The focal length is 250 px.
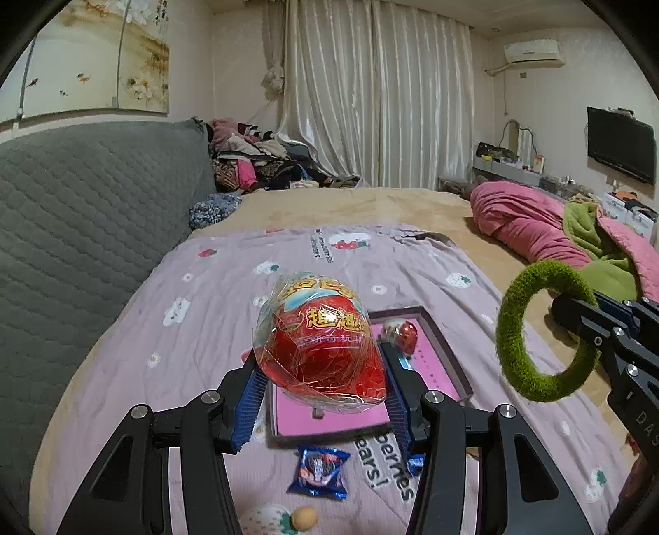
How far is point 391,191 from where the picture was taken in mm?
1468

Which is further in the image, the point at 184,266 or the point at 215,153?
the point at 215,153

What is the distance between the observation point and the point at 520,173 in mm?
1841

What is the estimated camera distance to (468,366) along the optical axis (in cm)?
38.5

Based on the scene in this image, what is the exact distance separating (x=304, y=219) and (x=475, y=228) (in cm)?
75.2

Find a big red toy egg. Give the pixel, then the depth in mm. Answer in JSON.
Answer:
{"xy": [321, 341], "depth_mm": 86}

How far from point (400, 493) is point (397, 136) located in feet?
9.285

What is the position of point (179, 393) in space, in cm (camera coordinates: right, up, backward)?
(-24.5, -18.7, -34.7)

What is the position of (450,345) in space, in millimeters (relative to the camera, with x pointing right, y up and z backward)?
(236, -121, -429)

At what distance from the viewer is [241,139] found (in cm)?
158.9

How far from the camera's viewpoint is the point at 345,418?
33.4cm

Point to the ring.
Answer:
[535, 329]

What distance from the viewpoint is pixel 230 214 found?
3.933 feet

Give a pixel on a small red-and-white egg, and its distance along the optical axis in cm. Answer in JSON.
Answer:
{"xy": [401, 335], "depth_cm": 41.3}

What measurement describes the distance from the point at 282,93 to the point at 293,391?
8.972 ft

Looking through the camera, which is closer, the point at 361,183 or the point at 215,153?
the point at 215,153

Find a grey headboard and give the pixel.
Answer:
(82, 226)

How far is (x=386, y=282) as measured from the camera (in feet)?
1.982

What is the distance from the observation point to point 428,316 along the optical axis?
473mm

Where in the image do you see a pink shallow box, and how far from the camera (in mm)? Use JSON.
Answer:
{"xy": [436, 362], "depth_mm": 405}

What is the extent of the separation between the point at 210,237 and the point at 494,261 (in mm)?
1012

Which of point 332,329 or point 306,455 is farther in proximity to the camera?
point 306,455

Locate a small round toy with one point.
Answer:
(304, 518)
